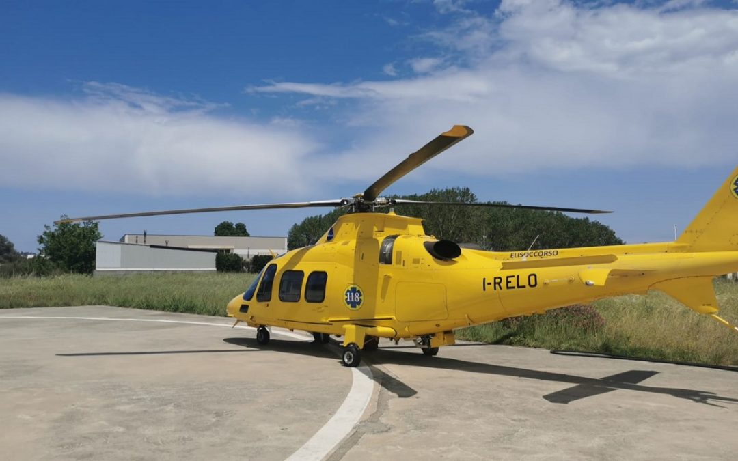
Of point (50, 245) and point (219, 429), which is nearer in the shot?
point (219, 429)

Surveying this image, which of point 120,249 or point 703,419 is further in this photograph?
point 120,249

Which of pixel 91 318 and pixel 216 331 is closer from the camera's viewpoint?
pixel 216 331

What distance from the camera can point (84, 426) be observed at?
21.6 ft

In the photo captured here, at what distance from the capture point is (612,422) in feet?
22.4

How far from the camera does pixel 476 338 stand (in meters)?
14.8

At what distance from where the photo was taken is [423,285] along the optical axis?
10.4 meters

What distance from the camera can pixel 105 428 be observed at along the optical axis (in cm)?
650

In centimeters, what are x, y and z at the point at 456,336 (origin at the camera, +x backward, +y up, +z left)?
(-1524, -292, -242)

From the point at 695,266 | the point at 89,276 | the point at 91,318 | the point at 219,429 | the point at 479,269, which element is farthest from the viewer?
the point at 89,276

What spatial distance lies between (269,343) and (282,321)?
1917mm

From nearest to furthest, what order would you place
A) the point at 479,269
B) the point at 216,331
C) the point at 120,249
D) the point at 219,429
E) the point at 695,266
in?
the point at 219,429
the point at 695,266
the point at 479,269
the point at 216,331
the point at 120,249

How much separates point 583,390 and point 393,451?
426 centimetres

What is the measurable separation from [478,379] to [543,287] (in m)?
1.95

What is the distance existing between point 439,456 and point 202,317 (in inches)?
671

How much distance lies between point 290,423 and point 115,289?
1049 inches

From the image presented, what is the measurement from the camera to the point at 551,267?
9062 mm

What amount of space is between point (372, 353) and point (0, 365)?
24.4ft

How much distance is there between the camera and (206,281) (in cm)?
3538

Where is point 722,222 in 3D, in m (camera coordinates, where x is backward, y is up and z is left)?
(-7.79, 0.12, -4.98)

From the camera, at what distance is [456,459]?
5.46 meters

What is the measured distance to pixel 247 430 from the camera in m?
6.41

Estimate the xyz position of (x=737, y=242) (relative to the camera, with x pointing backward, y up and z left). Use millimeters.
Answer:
(-7691, -162, -5128)
